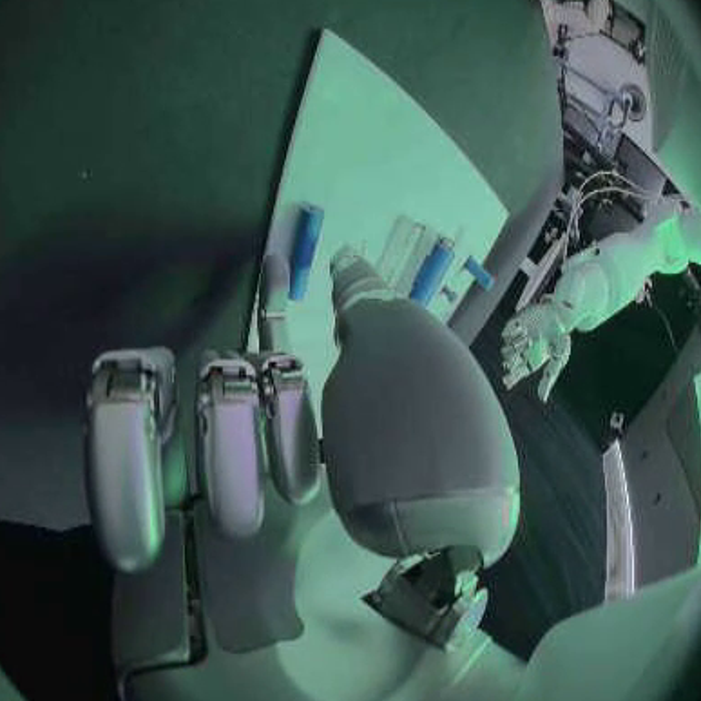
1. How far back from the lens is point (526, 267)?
It's 1333 mm away.
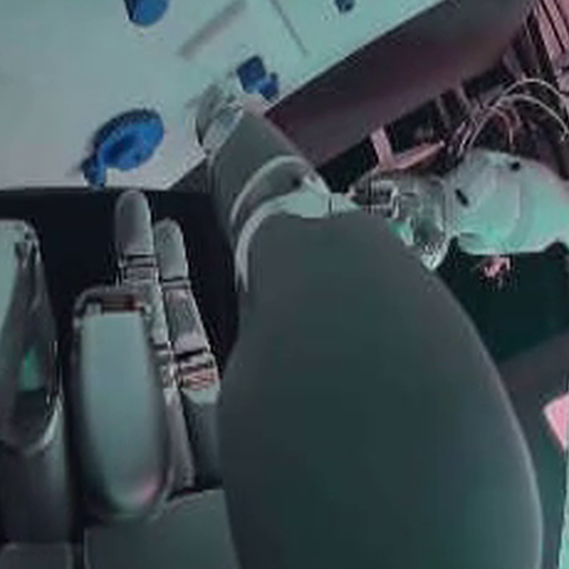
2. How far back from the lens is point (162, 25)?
It's 167 mm away.
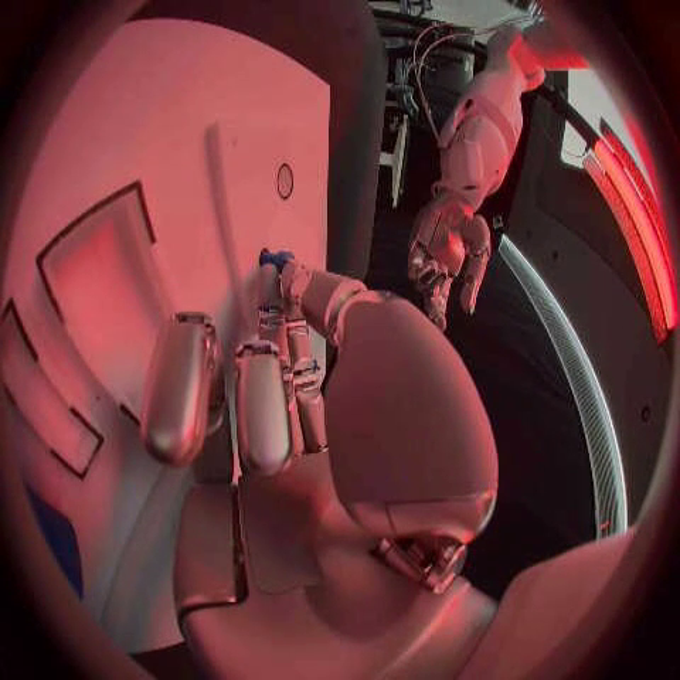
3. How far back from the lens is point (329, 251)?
It's 256 mm away.
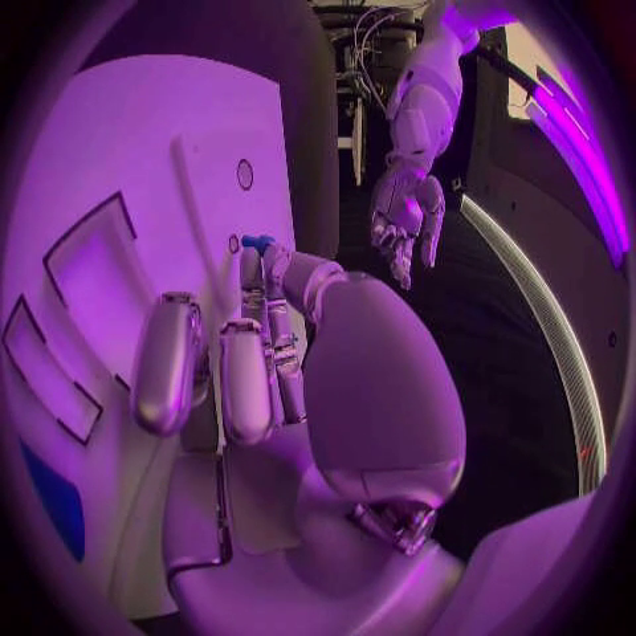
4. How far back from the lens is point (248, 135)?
It's 120 mm away.
